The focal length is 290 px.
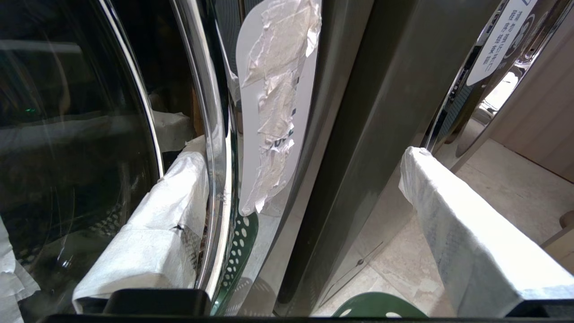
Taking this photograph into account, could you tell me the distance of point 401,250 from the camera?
0.847 meters

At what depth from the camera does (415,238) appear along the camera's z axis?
89.0cm

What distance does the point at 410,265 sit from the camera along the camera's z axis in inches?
32.07

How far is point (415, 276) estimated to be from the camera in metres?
0.795
